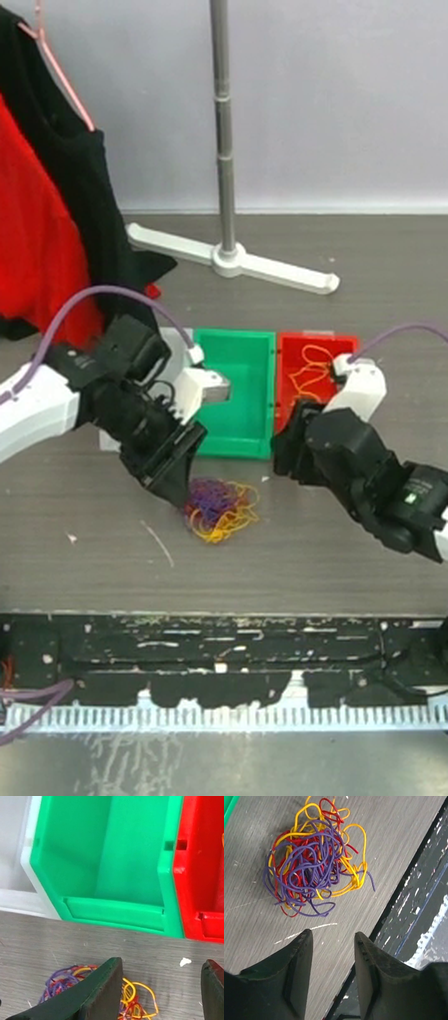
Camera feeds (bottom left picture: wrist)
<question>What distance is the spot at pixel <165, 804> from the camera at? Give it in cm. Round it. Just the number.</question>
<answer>28</answer>
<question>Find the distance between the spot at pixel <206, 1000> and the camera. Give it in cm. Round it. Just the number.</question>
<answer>12</answer>
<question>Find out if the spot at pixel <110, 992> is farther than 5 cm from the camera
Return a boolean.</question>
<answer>true</answer>
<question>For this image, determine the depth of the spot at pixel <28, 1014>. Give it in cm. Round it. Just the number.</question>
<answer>8</answer>
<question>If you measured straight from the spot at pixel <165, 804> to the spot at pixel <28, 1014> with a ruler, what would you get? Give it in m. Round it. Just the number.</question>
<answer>0.25</answer>
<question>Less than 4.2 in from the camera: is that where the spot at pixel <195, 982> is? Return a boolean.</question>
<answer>false</answer>
